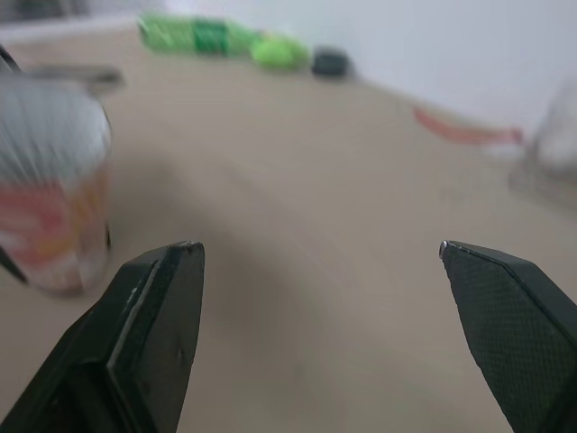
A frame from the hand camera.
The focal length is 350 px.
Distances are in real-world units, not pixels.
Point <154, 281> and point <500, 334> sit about 72 millimeters from each other.
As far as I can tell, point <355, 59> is 672 millimeters from the camera.
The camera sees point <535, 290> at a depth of 67 millimeters.
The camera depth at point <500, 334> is 74 millimeters.
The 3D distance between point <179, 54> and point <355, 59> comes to 341 millimeters.
